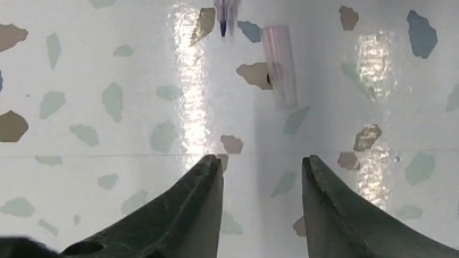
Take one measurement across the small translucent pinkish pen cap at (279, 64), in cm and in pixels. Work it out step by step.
Physical size ~ 3.5 cm
Opposite edges: (274, 26), (286, 108)
Size in pixels = sqrt((286 - 274)**2 + (108 - 26)**2) = 83 px
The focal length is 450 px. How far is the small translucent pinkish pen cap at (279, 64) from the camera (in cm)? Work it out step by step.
Depth = focal length * physical size / size in pixels = 450 * 3.5 / 83 = 19.0 cm
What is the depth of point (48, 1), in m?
0.192
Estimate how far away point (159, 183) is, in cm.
20.4
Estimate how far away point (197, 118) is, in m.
0.197
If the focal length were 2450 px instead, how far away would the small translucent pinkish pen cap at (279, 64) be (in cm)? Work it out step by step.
Depth = focal length * physical size / size in pixels = 2450 * 3.5 / 83 = 103.3 cm
